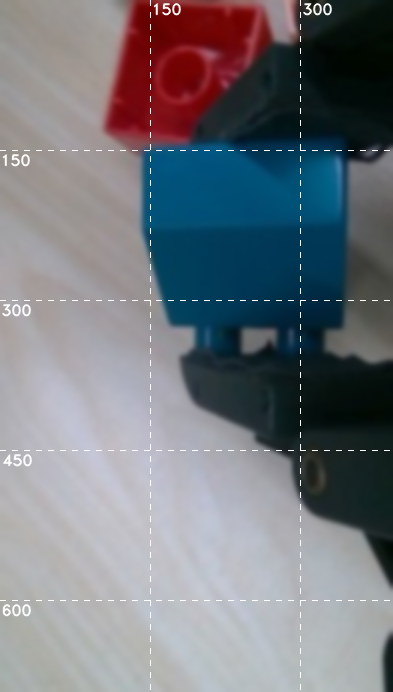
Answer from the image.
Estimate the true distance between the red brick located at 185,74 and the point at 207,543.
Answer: About 0.117 m
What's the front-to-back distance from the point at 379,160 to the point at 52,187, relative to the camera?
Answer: About 0.026 m
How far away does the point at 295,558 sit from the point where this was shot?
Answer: About 0.136 m
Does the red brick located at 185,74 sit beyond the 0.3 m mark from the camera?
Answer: No
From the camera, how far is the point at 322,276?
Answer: About 0.087 m
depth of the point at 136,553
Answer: About 0.149 m
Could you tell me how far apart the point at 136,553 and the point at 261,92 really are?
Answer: About 0.122 m
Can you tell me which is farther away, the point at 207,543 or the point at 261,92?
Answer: The point at 207,543
